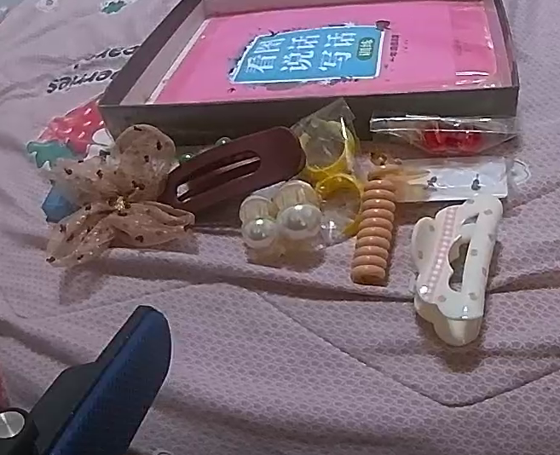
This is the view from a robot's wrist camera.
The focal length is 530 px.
Give me the depth of the surface at (239, 454). About 234 mm
Give me the depth of the surface at (404, 312). About 248 mm
Give me the depth of the surface at (481, 411). About 209 mm
Give me the depth of the surface at (64, 348). About 278 mm
Give me the depth of the surface at (365, 19). About 458 mm
